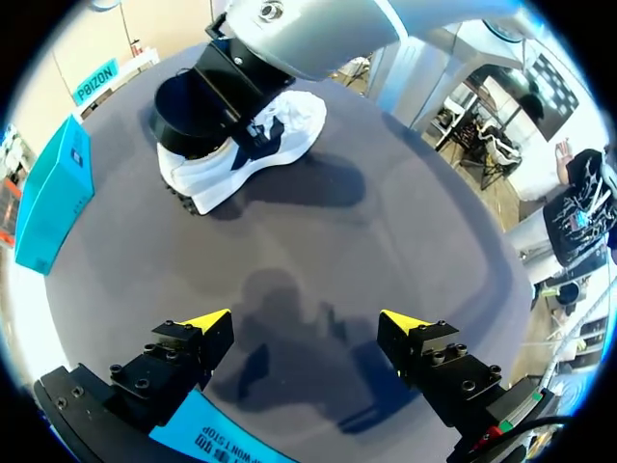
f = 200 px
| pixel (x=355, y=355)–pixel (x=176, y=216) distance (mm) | 323 |
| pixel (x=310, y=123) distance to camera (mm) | 288 |
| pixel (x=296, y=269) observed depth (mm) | 261 |
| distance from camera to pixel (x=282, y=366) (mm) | 217 |
